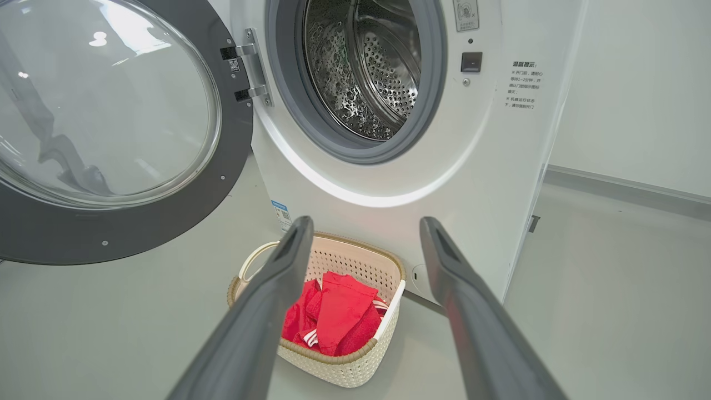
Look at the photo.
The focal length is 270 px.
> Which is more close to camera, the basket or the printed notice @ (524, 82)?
From the camera's viewpoint, the closer of the basket and the printed notice @ (524, 82) is the printed notice.
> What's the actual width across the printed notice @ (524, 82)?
The span of the printed notice @ (524, 82) from edge to edge is 1.2in.
